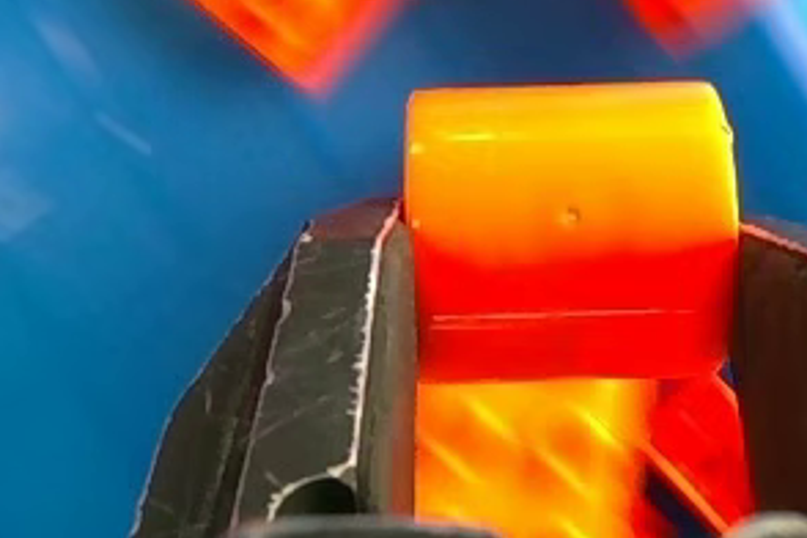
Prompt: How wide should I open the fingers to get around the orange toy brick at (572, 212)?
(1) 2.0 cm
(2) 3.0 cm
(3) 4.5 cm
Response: (2) 3.0 cm

